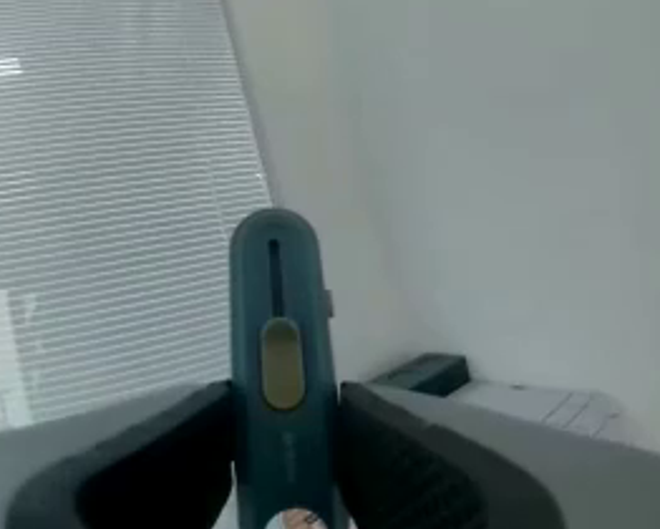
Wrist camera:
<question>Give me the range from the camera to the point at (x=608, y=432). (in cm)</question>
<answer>57</answer>
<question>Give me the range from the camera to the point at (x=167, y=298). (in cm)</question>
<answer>90</answer>
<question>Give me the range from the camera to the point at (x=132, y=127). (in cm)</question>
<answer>89</answer>
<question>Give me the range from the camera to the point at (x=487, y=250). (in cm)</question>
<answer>81</answer>
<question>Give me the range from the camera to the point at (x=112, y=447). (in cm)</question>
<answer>7</answer>
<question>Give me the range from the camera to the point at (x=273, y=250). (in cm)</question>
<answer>12</answer>
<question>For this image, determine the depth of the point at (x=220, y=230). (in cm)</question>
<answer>98</answer>
